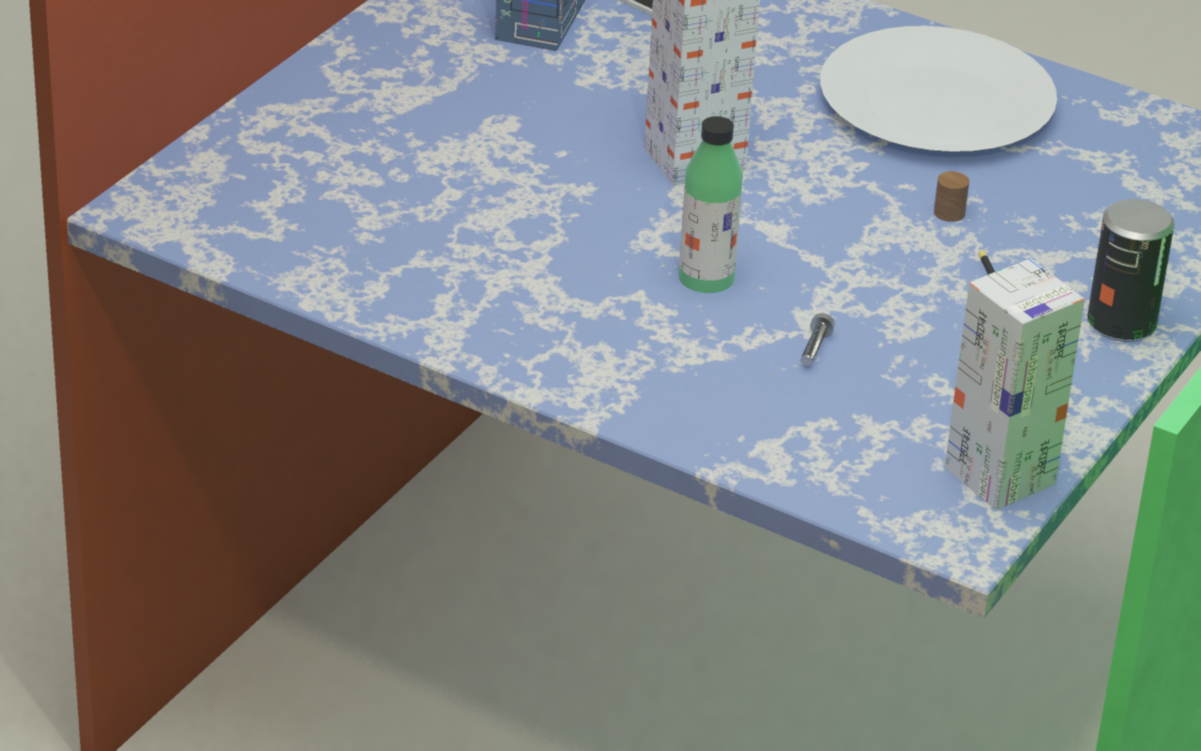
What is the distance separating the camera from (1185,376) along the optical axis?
429.6 cm

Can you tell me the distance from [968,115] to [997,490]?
64.2 centimetres

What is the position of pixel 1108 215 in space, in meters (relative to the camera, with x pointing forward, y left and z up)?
(3.069, -0.469, 0.148)

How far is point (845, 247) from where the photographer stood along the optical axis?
3.226 metres

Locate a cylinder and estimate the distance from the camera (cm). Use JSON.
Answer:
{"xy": [951, 196], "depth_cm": 325.1}

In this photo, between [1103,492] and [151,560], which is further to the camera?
[1103,492]

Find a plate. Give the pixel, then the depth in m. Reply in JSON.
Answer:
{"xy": [938, 88], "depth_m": 3.461}

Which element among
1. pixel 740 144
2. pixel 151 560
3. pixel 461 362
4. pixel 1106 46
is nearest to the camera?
pixel 461 362

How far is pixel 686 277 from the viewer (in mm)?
3154

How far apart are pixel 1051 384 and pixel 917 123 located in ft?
2.009

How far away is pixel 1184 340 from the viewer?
10.253ft

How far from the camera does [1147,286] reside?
3.079 meters

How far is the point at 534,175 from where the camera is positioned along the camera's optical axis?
3.305 m

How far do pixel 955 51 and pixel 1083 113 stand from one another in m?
0.158

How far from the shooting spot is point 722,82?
127.86 inches

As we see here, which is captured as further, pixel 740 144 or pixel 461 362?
pixel 740 144

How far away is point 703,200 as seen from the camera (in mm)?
3093

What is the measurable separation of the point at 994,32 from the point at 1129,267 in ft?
6.424

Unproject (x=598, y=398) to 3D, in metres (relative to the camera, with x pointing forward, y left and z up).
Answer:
(3.013, 0.002, -0.021)
